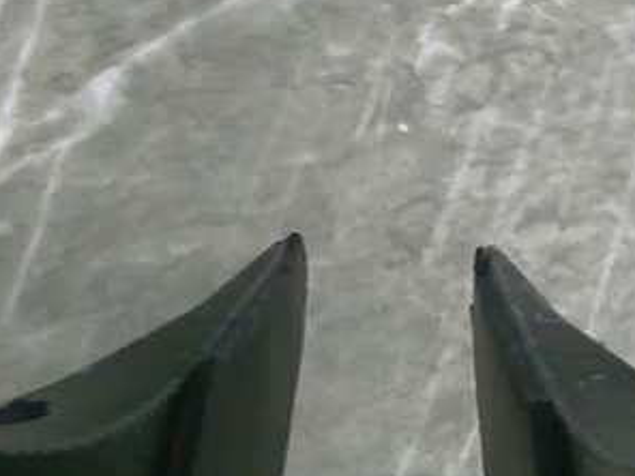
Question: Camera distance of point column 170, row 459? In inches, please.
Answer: 3.0 inches

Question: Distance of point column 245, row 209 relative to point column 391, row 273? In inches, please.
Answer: 2.8 inches

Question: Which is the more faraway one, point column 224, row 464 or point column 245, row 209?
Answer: Point column 245, row 209

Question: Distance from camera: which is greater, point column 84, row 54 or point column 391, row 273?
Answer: Point column 391, row 273

